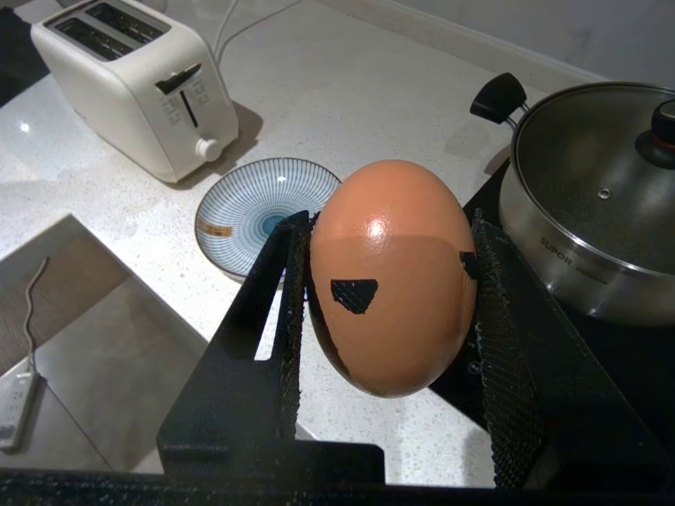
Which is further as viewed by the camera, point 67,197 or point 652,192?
point 67,197

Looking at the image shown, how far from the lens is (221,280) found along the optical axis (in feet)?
1.690

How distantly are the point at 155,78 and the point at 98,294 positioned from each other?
1.183 m

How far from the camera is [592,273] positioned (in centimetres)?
37.3

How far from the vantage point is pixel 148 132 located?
517 millimetres

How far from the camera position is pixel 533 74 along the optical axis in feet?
2.200

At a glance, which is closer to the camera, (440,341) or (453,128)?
(440,341)

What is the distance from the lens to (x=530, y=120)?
450 millimetres

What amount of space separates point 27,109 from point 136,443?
2.938 ft

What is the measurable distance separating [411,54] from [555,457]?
78.4 centimetres

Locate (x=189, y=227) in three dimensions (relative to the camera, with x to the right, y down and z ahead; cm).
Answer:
(-18.2, -3.2, 56.4)

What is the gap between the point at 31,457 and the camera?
1192 mm

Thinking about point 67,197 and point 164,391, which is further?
point 164,391

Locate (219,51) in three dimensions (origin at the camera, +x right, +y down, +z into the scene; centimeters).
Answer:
(-20.3, -34.9, 78.8)

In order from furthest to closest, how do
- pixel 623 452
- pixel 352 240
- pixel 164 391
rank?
pixel 164 391
pixel 352 240
pixel 623 452

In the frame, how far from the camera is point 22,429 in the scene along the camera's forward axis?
1237 mm

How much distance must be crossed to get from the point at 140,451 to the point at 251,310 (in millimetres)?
1344

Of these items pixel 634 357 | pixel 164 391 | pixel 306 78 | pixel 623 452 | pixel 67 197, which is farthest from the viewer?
pixel 164 391

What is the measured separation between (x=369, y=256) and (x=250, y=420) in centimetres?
3.9

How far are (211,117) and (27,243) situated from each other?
276 mm

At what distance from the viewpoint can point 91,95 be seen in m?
0.541

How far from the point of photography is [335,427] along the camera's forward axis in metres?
0.415

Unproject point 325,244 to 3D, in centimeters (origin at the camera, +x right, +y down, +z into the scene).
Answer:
(-0.3, -0.2, 9.8)
